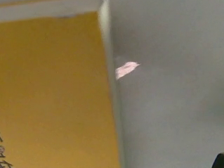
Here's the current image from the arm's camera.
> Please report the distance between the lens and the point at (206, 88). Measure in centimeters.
10.4 centimeters.
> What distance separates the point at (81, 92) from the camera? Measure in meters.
0.091 meters.
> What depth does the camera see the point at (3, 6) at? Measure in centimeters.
8.8 centimeters.
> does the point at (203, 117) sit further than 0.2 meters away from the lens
Nope.
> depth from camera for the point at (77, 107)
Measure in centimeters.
9.4 centimeters.
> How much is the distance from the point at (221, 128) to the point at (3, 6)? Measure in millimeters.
93 millimeters.
